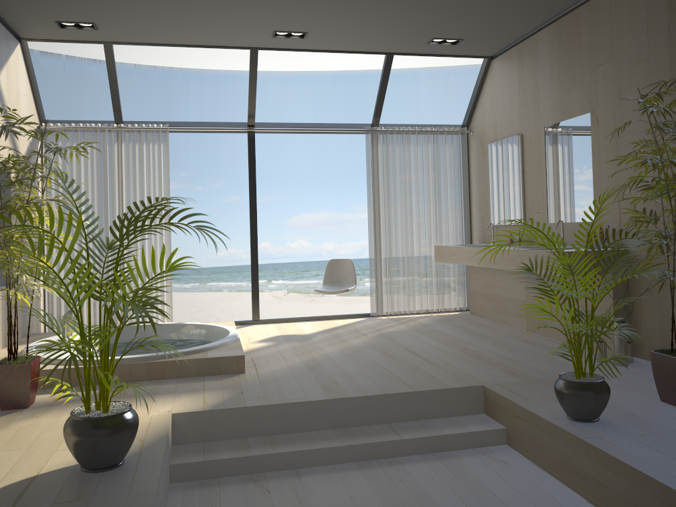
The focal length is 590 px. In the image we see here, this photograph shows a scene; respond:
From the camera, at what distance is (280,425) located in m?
3.40

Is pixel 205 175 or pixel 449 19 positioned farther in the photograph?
pixel 205 175

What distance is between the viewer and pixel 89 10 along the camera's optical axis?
14.9 feet

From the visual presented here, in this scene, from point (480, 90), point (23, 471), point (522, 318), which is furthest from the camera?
point (480, 90)

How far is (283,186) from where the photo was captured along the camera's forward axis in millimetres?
16588

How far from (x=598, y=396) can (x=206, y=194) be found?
14.3m

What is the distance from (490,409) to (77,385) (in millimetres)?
2626

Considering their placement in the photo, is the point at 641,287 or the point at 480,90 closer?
the point at 641,287

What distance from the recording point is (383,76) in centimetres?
609

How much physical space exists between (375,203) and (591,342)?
13.0ft

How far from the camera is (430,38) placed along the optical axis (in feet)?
17.9

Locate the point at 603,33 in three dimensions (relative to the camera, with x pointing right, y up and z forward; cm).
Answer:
(202, 168, 441)

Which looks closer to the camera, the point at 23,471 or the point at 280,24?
the point at 23,471

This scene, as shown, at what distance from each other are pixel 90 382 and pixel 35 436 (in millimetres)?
722

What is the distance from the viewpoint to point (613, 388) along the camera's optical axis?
11.6 feet

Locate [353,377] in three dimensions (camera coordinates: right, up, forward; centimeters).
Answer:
(10, -81, 395)

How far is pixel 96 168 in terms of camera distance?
5878 mm

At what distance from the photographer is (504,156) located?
234 inches

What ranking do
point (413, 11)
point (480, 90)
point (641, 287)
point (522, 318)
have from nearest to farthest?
point (641, 287) < point (413, 11) < point (522, 318) < point (480, 90)

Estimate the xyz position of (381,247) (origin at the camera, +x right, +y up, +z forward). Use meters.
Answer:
(0.48, 0.07, 6.55)

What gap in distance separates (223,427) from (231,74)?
47.2 feet

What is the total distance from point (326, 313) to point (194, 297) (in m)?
3.66

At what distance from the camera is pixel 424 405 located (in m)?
3.58
